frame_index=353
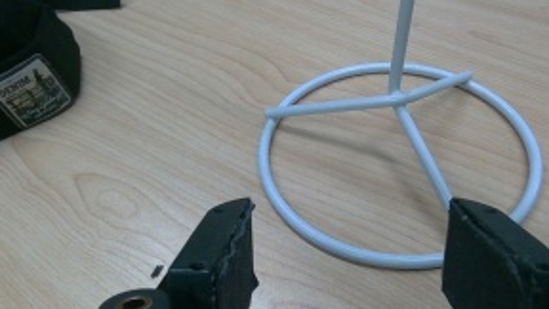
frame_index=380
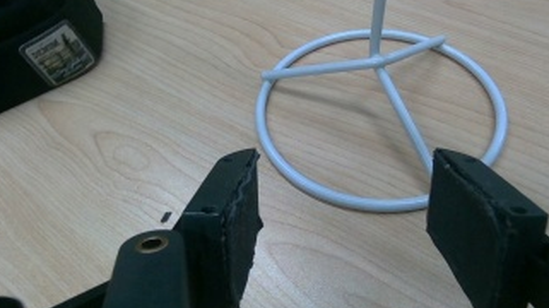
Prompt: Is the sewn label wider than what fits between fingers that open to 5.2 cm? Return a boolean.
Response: false

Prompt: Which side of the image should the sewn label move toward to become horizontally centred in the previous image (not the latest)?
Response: right

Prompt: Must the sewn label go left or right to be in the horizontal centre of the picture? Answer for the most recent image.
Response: right

